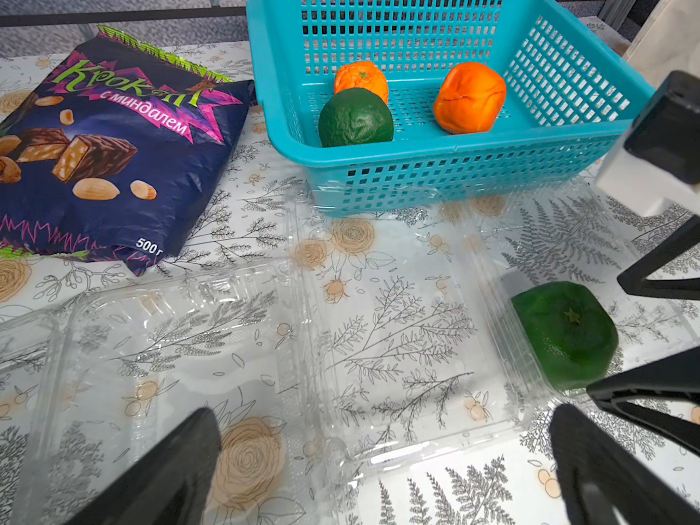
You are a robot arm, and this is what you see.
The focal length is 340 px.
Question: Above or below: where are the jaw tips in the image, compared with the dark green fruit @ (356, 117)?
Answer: In the image, the jaw tips are below the dark green fruit @ (356, 117).

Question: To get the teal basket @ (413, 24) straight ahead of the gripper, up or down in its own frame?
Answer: For pointing at the teal basket @ (413, 24), the required vertical shift in the gripper's frame is up.

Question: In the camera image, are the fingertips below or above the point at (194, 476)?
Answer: The fingertips appear above the point at (194, 476) in the camera image.

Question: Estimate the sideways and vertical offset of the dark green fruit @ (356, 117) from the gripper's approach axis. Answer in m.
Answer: The gripper should go 0.020 m left and 0.034 m up.

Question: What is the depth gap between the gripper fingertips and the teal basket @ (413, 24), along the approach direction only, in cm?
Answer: Something like 39.6 cm.

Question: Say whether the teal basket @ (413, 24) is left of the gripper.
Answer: no

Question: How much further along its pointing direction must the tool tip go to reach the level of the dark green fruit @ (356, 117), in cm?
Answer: That'd be 23.9 cm.

